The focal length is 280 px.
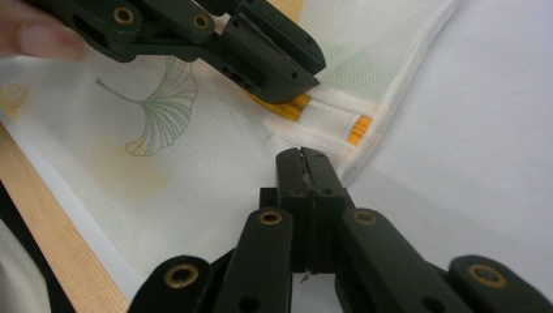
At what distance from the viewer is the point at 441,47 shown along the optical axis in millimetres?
115

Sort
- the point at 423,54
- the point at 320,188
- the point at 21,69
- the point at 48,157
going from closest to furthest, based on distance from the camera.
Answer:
1. the point at 320,188
2. the point at 423,54
3. the point at 48,157
4. the point at 21,69

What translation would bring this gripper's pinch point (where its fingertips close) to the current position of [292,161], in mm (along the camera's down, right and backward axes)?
(-5, -4, 24)

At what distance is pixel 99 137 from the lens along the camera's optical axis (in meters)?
0.150

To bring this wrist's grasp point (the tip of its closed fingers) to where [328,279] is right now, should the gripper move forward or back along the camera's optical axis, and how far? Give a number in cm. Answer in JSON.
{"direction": "back", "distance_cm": 2.5}

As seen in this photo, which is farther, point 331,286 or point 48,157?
point 48,157

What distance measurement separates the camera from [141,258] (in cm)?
12.1

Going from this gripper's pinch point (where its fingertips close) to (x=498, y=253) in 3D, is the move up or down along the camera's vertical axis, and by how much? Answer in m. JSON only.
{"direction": "down", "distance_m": 0.023}

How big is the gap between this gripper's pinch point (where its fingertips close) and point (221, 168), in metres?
0.034

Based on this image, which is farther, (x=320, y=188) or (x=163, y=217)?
(x=163, y=217)

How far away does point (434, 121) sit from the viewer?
10.4 centimetres

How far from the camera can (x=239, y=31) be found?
0.095 meters

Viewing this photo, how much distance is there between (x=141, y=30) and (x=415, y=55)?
103 mm

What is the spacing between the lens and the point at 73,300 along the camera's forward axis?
142 mm

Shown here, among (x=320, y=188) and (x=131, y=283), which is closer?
(x=320, y=188)

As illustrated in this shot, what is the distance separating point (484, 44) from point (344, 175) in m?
0.077

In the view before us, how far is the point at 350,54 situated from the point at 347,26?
1.7cm

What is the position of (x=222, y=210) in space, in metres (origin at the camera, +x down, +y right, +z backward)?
(0.023, -0.022, -0.118)

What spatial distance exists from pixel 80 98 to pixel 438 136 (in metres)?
0.187

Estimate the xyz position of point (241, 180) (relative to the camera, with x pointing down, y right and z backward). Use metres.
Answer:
(0.010, -0.014, -0.115)

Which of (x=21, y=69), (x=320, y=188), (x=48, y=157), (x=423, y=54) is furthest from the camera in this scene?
(x=21, y=69)

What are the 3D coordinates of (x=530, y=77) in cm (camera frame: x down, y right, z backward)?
(-2.8, 9.2, -10.2)

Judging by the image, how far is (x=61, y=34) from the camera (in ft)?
0.281

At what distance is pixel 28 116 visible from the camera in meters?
0.174

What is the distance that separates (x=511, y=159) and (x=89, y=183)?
7.05 inches

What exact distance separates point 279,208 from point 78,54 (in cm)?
8.3

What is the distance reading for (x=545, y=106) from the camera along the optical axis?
9.7 cm
